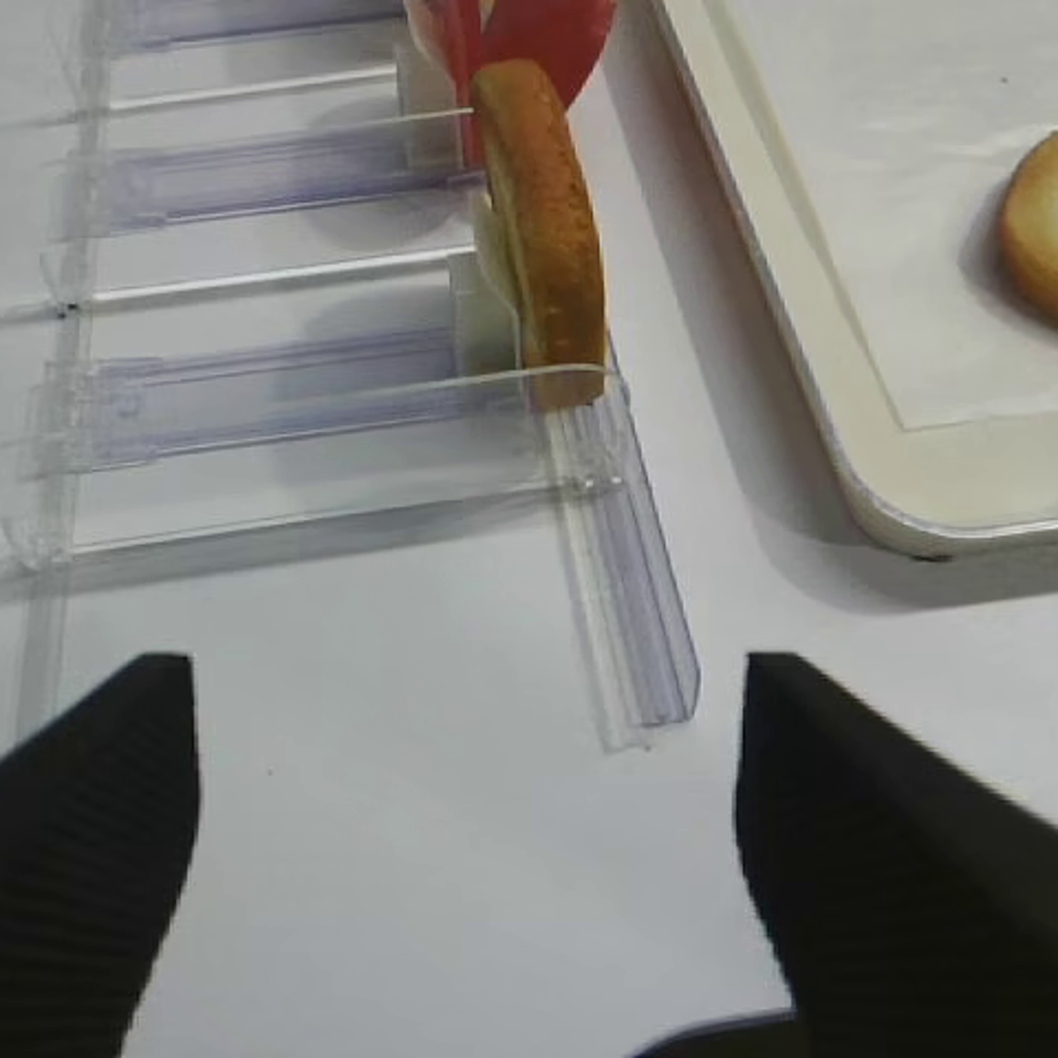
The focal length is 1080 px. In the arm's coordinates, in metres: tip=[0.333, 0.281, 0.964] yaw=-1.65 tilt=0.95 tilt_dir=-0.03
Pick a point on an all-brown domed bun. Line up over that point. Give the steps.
All-brown domed bun: pixel (541, 221)
Spot straight below the gripper: (511, 971)
Offset right in the picture ~ 0.013 m
Offset up in the picture ~ 0.160 m
Picture right, in the arm's axes = (cos(yaw), sin(yaw)) = (cos(-1.65), sin(-1.65)) = (-0.079, -0.997)
Picture up, in the arm's axes = (-sin(yaw), cos(yaw)) = (0.997, -0.079)
Move = offset right * picture right + offset up * picture up = 0.013 * (-0.079, -0.997) + 0.160 * (0.997, -0.079) = (0.158, -0.026) m
New position = tip + move = (0.333, 0.281) + (0.158, -0.026) = (0.491, 0.255) m
Length of the move = sqrt(0.158**2 + (-0.026)**2) = 0.160 m
Lined up before moving (within 0.02 m)? 0.160 >= 0.02, so no
